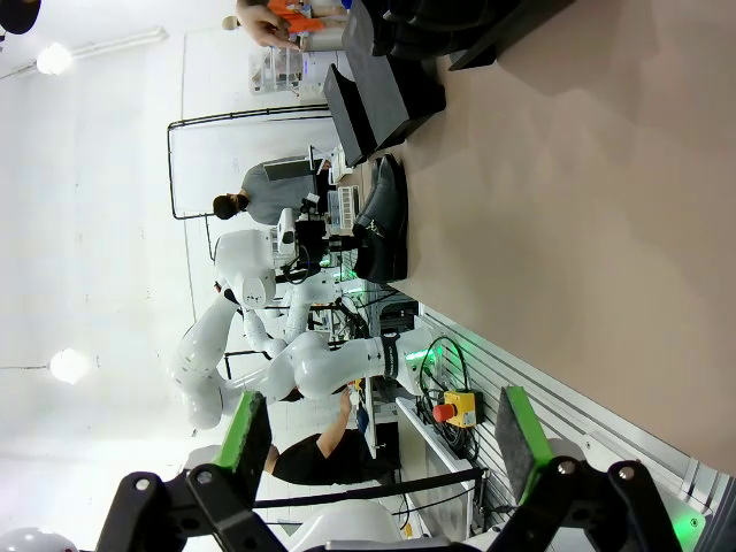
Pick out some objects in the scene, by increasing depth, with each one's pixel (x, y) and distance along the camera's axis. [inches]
1. black leather shoe: [382, 224]; 32.7 in
2. yellow emergency stop box: [466, 405]; 33.7 in
3. clear plastic container: [270, 69]; 185.2 in

